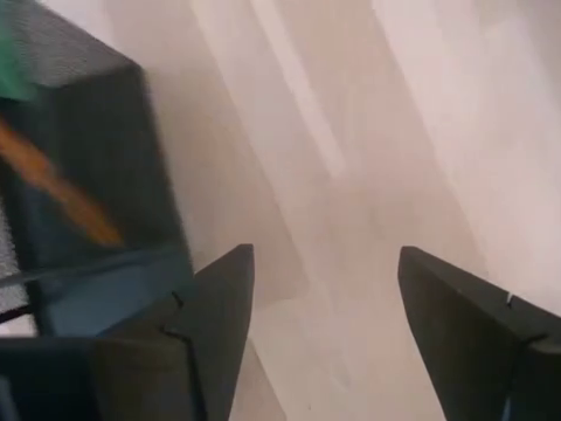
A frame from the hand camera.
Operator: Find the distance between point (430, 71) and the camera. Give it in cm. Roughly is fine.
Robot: 21
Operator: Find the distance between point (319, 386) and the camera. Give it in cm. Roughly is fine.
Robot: 23
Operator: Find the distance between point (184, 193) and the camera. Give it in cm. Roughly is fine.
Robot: 23
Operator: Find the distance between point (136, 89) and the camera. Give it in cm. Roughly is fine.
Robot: 22
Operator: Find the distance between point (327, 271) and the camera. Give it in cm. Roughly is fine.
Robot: 22
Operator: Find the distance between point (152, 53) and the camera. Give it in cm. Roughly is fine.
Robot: 23
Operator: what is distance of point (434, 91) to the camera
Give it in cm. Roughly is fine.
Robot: 21
